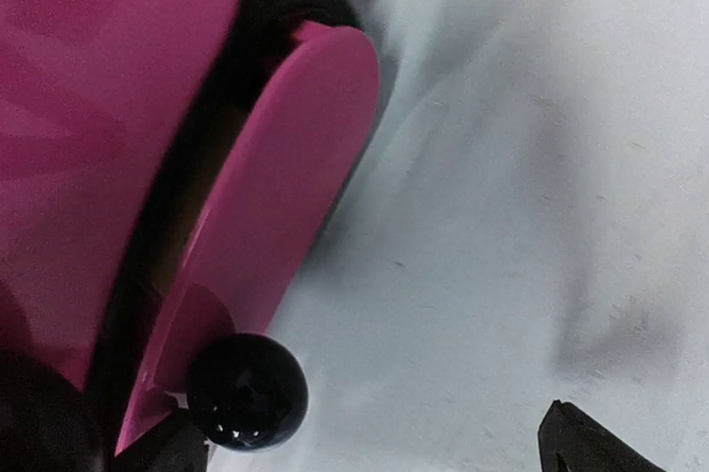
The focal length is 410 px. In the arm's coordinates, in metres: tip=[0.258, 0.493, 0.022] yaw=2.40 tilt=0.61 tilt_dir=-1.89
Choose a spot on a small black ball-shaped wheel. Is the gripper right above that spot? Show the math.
Small black ball-shaped wheel: pixel (246, 392)
Spot straight below the gripper: (397, 403)
Gap right in the image: about -0.021 m
Gap up in the image: about 0.016 m
Image right, in the arm's axes = (cos(yaw), sin(yaw)) = (cos(2.40), sin(2.40)) = (-0.737, 0.675)
Image up, in the arm's axes = (-sin(yaw), cos(yaw)) = (-0.675, -0.737)
Move = gap right * image right + gap up * image up = -0.021 * (-0.737, 0.675) + 0.016 * (-0.675, -0.737) = (0.005, -0.026) m
Goal = tip + move = (0.258, 0.493) + (0.005, -0.026) = (0.263, 0.467) m
Distance to move = sqrt(0.005^2 + (-0.026)^2) = 0.026 m
Lined up (within 0.02 m)? 0.026 >= 0.02, so no
